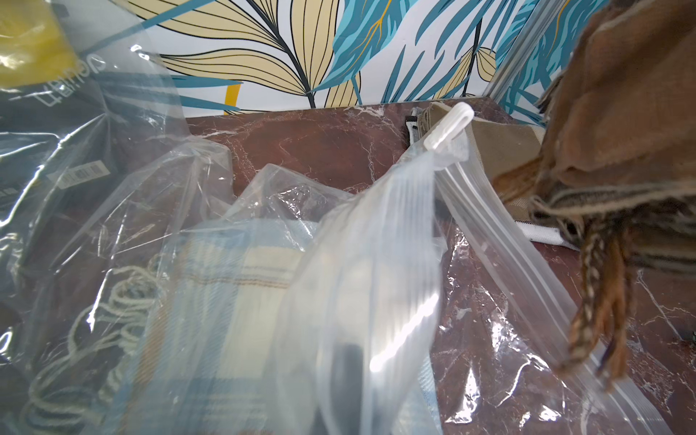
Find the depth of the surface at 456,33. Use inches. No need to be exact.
The camera is 20 in from the surface at 456,33.
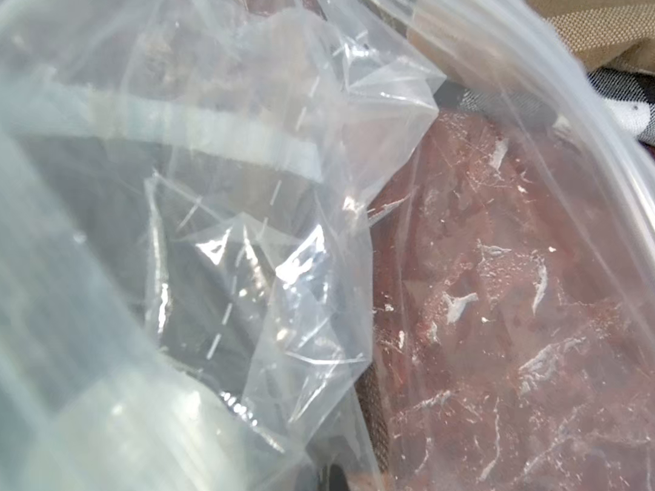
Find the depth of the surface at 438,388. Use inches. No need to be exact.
The camera is 8 in from the surface at 438,388.
